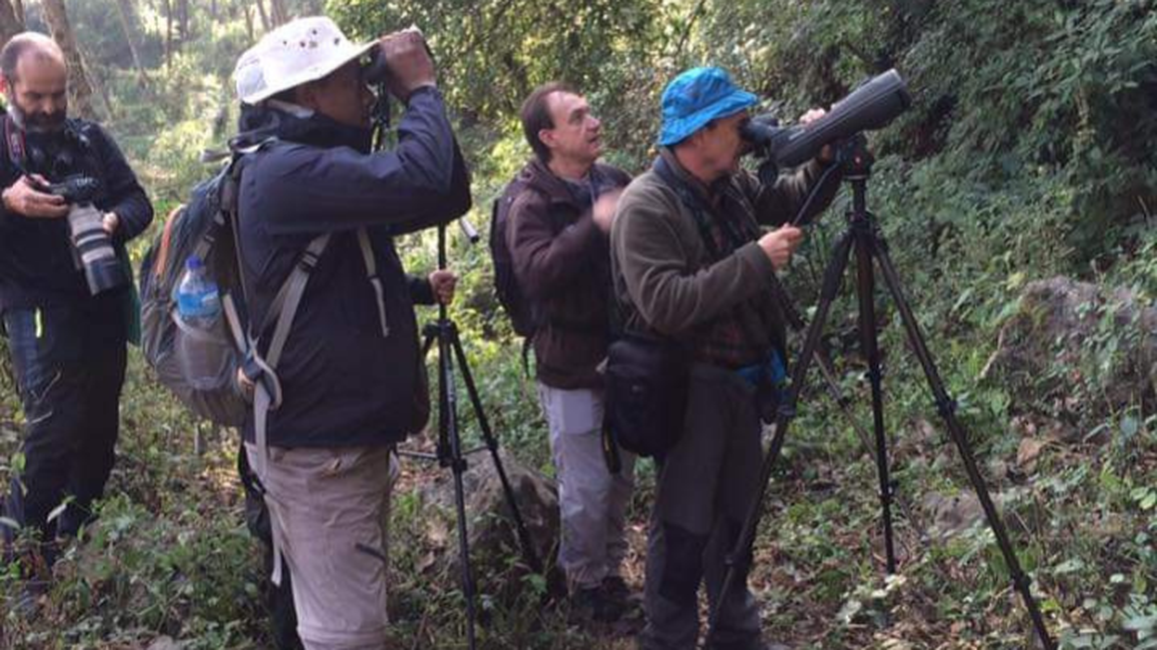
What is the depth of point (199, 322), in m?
3.11
